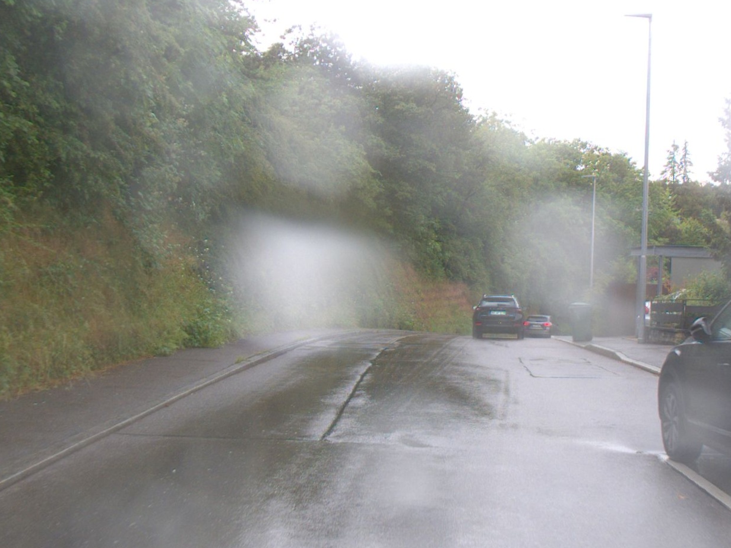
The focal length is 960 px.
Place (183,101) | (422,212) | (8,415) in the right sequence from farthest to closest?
(422,212) → (183,101) → (8,415)

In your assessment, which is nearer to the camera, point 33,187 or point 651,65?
point 33,187

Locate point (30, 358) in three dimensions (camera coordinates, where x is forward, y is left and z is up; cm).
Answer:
(1137, 388, -93)

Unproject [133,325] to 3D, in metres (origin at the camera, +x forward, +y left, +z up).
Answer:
(14.92, 3.55, -0.74)

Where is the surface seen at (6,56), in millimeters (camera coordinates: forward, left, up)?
(11419, 4182, 2420)

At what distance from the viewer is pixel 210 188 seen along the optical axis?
2139 centimetres

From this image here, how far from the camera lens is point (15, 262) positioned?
12.3 meters

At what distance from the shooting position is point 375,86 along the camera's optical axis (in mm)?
57087

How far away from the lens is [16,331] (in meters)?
11.6

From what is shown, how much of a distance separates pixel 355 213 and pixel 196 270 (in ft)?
80.3

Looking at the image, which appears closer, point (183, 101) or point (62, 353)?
point (62, 353)

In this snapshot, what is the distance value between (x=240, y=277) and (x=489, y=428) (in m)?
16.0

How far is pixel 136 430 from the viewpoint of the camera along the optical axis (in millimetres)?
9211

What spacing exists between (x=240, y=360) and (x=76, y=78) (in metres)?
5.20

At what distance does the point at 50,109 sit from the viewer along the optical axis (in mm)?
13232

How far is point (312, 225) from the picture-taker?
38258 mm

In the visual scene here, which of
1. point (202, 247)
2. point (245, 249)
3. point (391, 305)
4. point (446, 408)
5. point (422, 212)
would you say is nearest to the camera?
point (446, 408)

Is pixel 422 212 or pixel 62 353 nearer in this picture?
pixel 62 353

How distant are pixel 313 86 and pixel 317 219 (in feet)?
42.9

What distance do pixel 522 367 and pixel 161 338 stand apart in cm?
657

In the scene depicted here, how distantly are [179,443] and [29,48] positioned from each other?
697 centimetres

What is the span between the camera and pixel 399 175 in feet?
186

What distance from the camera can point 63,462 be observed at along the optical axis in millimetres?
7667
